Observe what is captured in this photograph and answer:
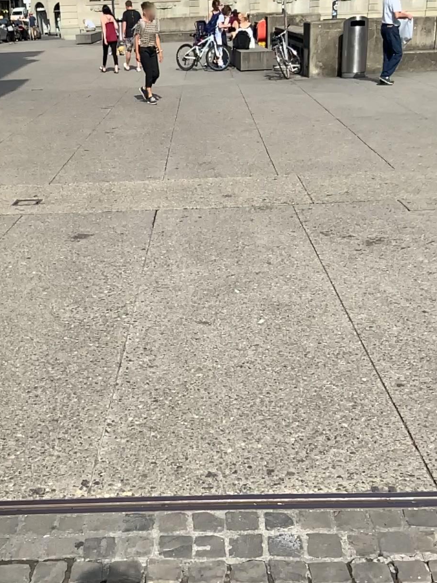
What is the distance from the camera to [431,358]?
3531 mm

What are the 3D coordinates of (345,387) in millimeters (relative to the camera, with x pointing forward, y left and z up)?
(3250, -535, -406)

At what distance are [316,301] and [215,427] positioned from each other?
5.07 ft

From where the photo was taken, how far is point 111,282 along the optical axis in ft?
15.4

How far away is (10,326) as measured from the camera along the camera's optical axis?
13.2 feet

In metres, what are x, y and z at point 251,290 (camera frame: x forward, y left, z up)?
(4.51, -0.19, 0.01)

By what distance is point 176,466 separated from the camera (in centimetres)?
267

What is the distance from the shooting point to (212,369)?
11.3 ft

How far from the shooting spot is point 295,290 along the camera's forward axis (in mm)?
4481

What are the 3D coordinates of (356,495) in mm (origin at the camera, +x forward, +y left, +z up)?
(2475, -446, -660)

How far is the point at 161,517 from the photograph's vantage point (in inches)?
93.7

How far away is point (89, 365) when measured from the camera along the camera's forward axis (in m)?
3.51

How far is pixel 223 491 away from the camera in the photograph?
2.51 metres
